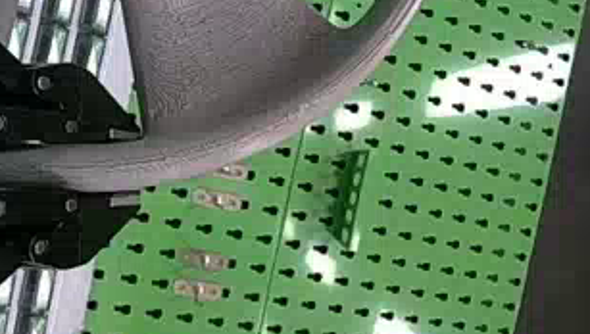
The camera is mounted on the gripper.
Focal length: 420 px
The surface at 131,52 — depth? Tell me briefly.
Roughly 13.9 centimeters from the viewpoint.
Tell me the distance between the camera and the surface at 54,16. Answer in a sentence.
That's 48.5 centimeters.
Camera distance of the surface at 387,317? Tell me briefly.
Maybe 76.5 centimeters.
